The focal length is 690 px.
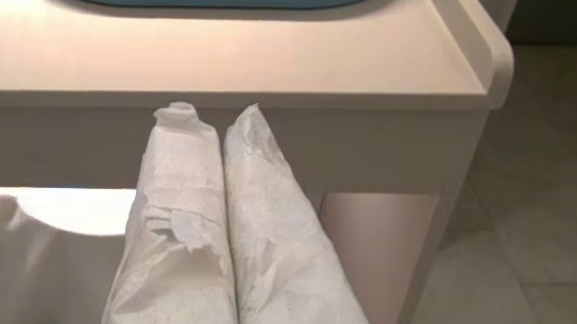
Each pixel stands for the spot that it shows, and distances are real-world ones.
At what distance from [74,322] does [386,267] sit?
370 millimetres

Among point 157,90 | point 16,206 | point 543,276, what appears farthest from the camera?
point 543,276

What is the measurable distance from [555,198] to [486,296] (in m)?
0.384

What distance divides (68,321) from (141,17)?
0.407 metres

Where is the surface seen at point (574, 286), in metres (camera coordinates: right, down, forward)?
(0.608, 0.274, 1.633)

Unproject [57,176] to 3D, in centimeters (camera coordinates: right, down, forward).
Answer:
(-18.7, 1.2, 53.7)

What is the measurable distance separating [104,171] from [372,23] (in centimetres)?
25.7

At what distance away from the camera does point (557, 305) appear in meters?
1.587

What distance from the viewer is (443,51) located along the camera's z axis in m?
0.585

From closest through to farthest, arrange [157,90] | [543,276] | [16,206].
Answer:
1. [157,90]
2. [16,206]
3. [543,276]

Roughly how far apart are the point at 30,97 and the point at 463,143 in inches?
13.30

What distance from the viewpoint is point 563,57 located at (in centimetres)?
227.0

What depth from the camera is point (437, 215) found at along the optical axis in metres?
0.637

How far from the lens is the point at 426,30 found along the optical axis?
61.1cm

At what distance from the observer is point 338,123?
0.546 m

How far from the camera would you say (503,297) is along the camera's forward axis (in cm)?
157.6

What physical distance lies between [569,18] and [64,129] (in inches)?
91.08

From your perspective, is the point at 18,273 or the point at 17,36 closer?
the point at 17,36

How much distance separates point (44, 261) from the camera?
28.85 inches

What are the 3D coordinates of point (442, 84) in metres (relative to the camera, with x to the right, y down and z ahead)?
(0.110, -0.057, 0.548)

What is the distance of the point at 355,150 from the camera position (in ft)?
1.861

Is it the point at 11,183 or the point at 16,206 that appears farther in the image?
the point at 16,206

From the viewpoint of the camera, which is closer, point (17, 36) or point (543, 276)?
point (17, 36)
